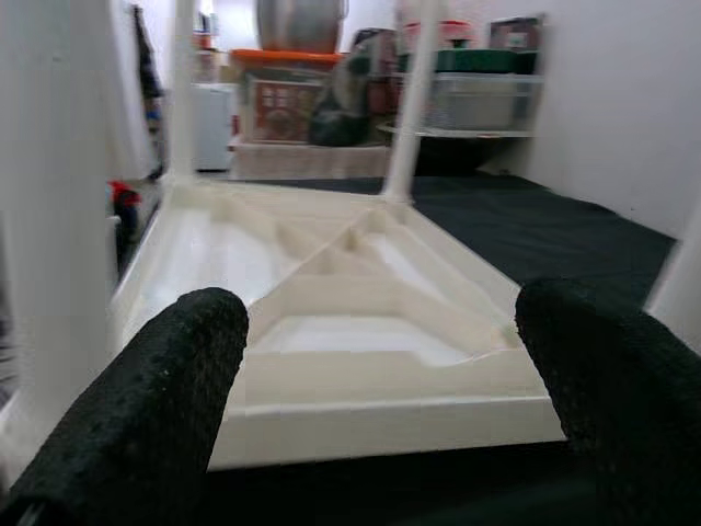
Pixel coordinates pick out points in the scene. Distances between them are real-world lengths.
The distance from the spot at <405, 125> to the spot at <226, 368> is 59.8 centimetres.
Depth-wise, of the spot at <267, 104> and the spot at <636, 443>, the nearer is the spot at <636, 443>.
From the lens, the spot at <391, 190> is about 67.6 centimetres away.
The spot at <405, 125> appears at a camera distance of 63.9 centimetres.
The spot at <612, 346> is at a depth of 7.1 centimetres.
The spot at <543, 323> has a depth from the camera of 9.1 centimetres.
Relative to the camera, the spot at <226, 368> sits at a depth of 9.0 centimetres.
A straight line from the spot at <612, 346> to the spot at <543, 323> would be 2.0 centimetres long.
